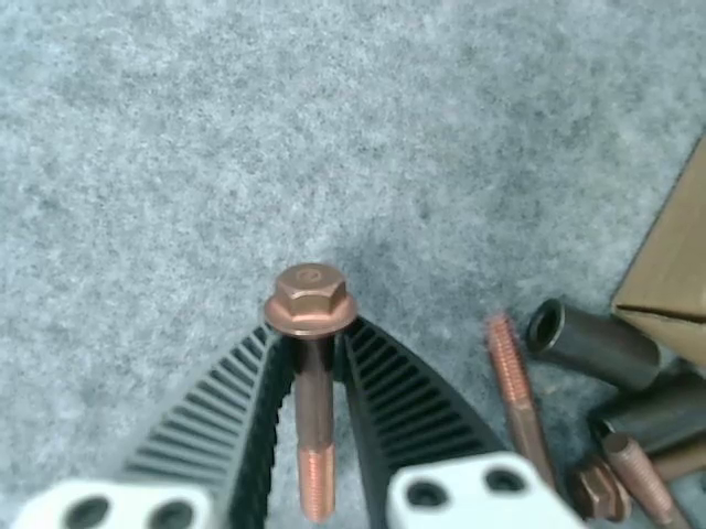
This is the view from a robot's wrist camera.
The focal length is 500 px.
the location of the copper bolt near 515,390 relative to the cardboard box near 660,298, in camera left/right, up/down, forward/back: 44 millimeters left, 27 millimeters down and 3 millimeters back
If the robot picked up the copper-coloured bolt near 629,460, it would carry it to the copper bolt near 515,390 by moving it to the left in the frame.
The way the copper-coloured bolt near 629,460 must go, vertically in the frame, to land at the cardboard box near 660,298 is up.
